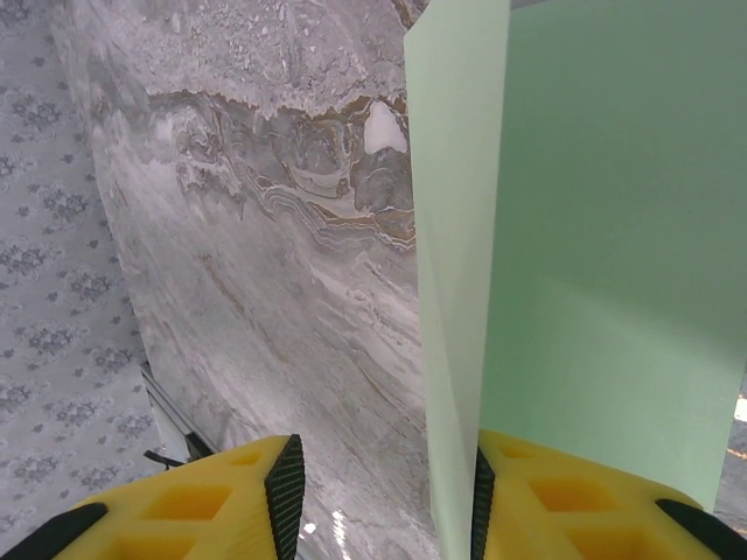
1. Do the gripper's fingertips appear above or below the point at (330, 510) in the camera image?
Above.
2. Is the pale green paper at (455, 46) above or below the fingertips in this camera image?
Above.
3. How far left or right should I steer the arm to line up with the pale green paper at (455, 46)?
2.2 centimeters right.
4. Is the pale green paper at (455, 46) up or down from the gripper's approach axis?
Up.
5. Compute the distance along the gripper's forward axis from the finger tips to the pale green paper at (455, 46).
7.2 centimeters.
